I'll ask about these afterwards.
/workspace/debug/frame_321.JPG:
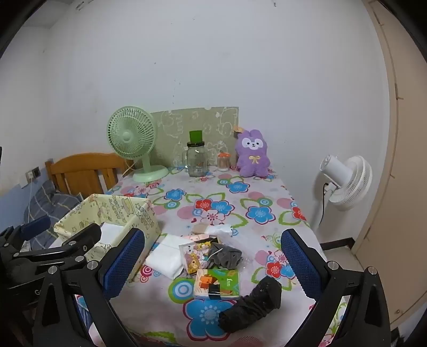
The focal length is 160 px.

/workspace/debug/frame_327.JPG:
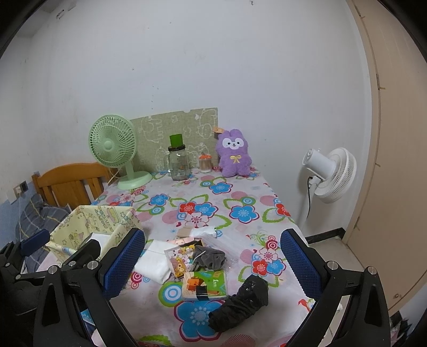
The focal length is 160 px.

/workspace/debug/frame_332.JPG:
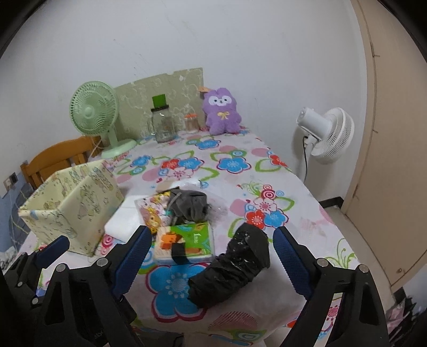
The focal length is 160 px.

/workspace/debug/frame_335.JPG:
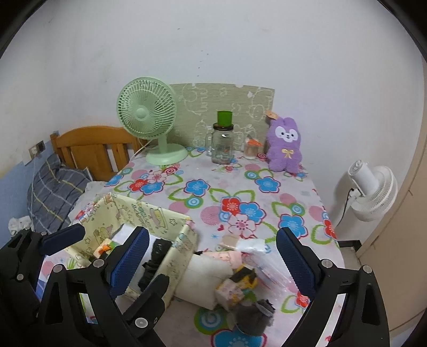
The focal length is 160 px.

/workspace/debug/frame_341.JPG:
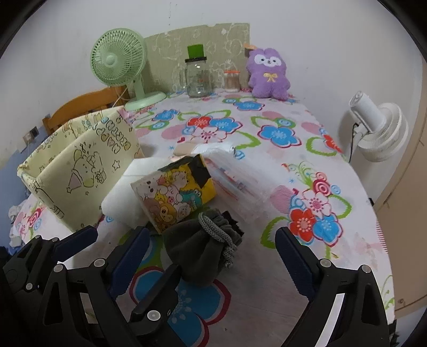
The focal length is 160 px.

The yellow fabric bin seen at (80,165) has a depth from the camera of 13 cm.
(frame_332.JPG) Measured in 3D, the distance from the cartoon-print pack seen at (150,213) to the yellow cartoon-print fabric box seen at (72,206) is 12 cm.
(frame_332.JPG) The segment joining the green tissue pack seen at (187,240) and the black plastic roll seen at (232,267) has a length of 7 cm.
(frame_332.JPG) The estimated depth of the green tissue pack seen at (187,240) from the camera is 19 cm.
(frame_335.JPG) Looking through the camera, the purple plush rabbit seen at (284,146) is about 53 cm away.
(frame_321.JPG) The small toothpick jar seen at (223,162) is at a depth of 71 cm.
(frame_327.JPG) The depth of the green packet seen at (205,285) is 23 cm.
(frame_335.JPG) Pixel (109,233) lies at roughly 29 cm from the camera.
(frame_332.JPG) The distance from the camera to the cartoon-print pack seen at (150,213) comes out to 21 cm.
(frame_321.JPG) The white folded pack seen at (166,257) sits 28 cm from the camera.
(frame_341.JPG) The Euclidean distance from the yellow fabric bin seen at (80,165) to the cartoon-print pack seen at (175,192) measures 11 cm.
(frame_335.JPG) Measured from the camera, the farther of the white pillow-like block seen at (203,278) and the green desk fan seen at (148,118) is the green desk fan.
